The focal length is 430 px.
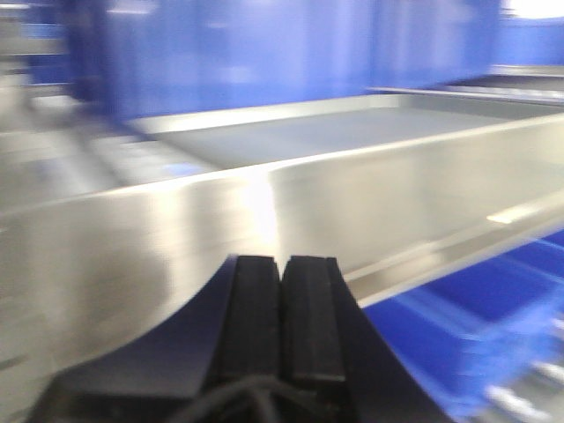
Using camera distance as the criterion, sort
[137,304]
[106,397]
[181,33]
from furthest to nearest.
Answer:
1. [181,33]
2. [137,304]
3. [106,397]

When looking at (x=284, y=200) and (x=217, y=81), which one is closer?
(x=284, y=200)

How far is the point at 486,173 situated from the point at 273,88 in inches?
10.35

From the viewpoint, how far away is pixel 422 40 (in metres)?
0.662

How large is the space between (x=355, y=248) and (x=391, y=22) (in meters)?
0.446

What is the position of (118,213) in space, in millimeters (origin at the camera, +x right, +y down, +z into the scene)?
(-60, 10, 169)

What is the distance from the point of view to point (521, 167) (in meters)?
0.329

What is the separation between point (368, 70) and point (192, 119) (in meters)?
0.277

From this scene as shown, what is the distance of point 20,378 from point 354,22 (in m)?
0.504

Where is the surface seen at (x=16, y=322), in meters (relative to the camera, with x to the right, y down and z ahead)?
(-0.094, 0.049, 0.159)

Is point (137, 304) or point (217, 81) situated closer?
point (137, 304)

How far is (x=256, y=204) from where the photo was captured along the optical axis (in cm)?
20.6

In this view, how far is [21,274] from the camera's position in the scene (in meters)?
0.154

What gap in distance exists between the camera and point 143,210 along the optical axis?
0.174m

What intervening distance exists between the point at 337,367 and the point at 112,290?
0.126 meters

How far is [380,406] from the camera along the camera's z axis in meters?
0.063

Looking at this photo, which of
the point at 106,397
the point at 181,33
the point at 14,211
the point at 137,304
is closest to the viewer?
the point at 106,397

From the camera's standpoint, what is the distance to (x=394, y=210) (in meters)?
0.260

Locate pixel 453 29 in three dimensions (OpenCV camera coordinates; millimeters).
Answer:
(289, -256, 705)

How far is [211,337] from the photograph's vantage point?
76 mm

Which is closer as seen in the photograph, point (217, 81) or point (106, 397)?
point (106, 397)

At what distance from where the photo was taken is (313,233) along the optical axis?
0.745 ft

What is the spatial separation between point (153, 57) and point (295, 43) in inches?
6.44
